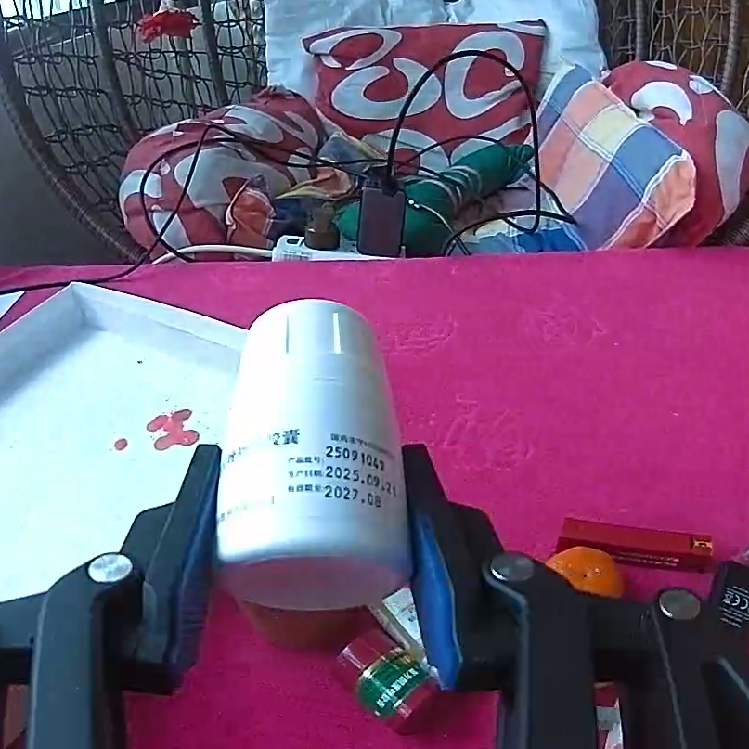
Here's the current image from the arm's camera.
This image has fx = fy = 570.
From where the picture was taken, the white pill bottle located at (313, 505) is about 9 cm away.
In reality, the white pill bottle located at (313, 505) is 3 cm wide.
